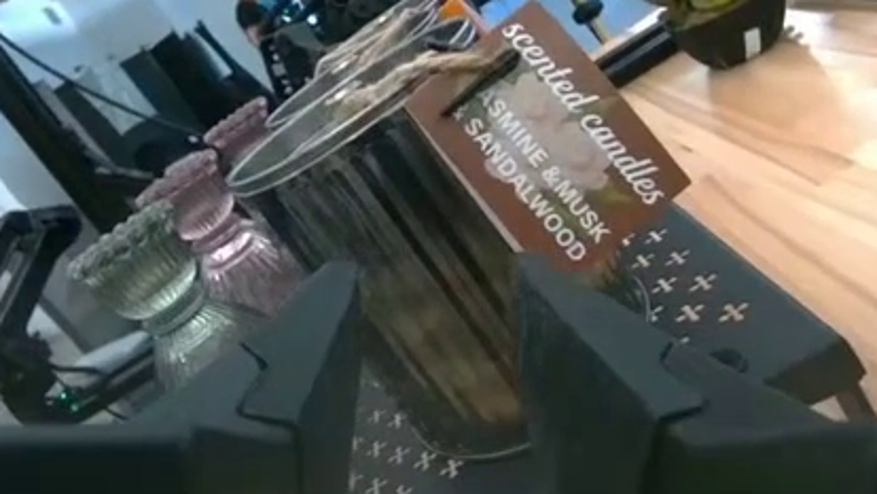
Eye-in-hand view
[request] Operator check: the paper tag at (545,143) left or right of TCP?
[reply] Right
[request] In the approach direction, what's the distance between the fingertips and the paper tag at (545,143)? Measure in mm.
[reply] 42mm
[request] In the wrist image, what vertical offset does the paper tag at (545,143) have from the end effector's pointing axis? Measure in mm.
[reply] Up 9mm
